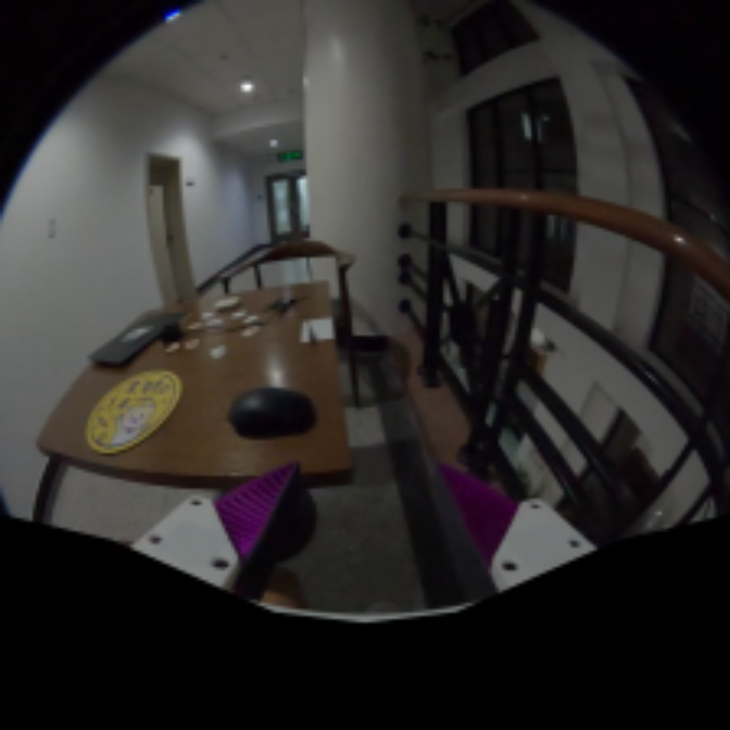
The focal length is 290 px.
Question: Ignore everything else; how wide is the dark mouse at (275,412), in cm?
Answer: Probably around 6 centimeters.

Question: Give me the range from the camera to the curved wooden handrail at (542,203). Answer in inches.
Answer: Around 14 inches.

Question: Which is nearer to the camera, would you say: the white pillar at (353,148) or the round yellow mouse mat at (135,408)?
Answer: Closer: the round yellow mouse mat

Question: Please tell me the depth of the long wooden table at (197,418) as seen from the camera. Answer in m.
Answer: It's roughly 0.35 meters from the lens.

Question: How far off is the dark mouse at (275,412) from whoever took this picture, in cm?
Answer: Roughly 32 centimeters.

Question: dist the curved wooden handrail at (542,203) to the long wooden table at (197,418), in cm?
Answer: About 65 centimeters, straight-line.

